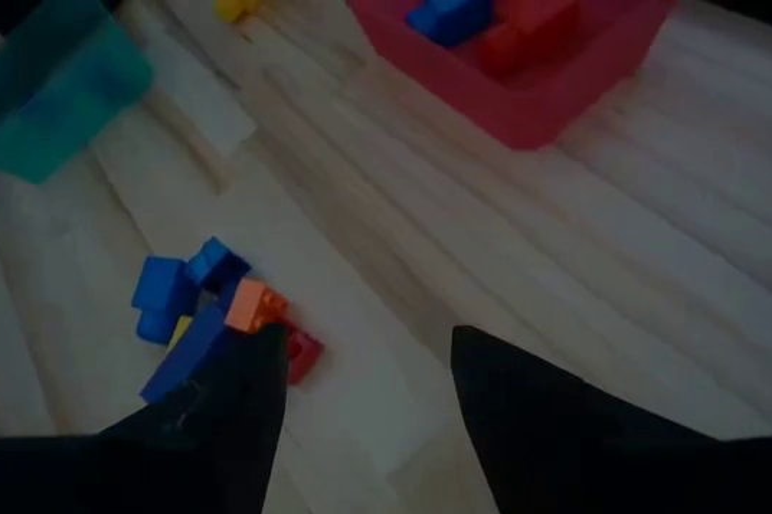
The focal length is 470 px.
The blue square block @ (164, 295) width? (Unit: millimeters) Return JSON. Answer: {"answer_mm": 42}
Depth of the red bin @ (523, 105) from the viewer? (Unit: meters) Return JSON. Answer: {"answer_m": 0.244}
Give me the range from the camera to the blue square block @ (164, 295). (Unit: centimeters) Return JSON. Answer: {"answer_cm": 31.9}
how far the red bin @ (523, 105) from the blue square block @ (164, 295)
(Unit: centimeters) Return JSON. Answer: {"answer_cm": 25.0}
